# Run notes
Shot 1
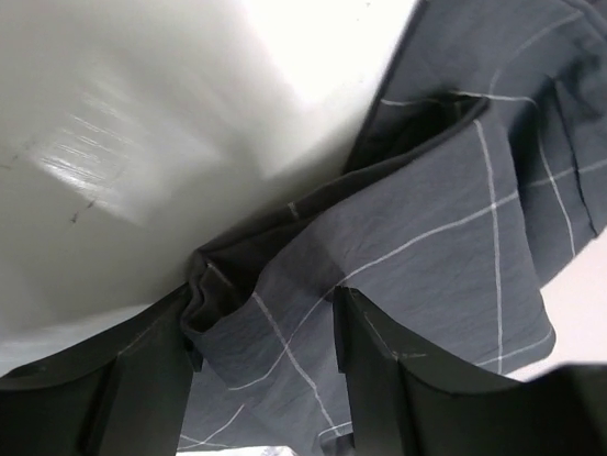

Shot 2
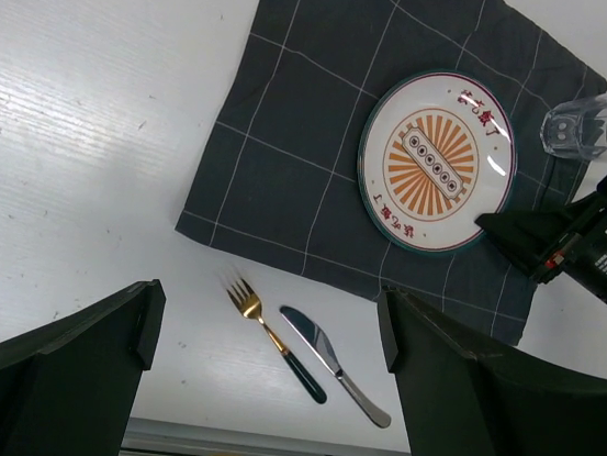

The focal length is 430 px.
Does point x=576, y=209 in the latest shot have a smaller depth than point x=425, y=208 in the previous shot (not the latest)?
Nope
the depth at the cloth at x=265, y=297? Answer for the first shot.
5.2 inches
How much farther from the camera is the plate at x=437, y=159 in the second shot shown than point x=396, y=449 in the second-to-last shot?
16.8 inches
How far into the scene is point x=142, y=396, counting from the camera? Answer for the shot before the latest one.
3.6 inches
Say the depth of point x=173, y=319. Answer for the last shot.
16.2 inches
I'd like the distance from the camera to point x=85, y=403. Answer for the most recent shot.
3.8 inches
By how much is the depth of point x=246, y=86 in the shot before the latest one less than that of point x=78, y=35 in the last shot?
9.6 inches
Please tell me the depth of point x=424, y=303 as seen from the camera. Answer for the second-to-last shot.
6.9 inches
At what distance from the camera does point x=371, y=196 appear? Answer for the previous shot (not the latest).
5.5 inches
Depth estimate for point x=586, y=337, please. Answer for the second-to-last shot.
28.6 inches
